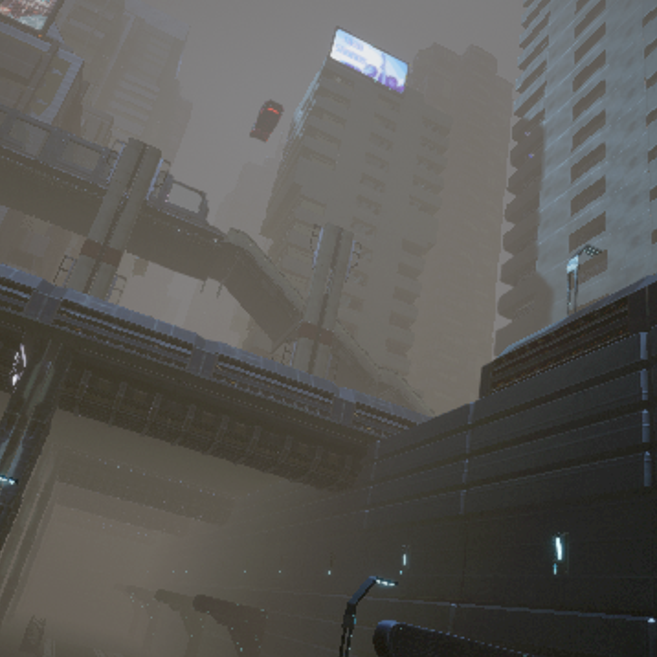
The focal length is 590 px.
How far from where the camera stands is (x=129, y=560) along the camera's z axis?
232ft

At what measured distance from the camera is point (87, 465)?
37589mm

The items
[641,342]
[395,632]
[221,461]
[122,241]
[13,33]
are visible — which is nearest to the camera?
[395,632]

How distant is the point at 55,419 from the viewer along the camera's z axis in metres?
31.0

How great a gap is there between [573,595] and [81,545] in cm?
7022

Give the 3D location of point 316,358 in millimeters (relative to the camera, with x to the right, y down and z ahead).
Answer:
(-912, 2035, 37027)

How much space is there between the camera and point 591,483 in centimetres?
1314

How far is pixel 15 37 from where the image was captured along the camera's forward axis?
175 ft

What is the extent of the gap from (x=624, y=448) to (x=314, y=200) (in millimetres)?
51542

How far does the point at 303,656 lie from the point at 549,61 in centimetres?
5093

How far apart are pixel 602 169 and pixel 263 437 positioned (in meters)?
31.1

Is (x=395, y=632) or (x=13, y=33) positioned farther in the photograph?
(x=13, y=33)

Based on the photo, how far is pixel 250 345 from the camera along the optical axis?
51.4m

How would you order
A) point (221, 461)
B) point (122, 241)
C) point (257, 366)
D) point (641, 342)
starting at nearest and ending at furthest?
point (641, 342) → point (257, 366) → point (221, 461) → point (122, 241)

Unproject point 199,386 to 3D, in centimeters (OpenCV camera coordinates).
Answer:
(-508, 229, 2223)

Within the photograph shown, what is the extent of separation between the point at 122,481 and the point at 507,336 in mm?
29006

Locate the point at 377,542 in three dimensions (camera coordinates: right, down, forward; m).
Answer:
(1.69, 7.83, 21.01)

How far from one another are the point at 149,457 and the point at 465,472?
23368 millimetres

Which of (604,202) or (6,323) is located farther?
(604,202)

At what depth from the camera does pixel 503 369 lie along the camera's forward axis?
18.7 metres

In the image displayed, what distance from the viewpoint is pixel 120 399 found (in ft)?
68.1

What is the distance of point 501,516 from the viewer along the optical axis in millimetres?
15627

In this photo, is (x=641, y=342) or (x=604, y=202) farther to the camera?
(x=604, y=202)
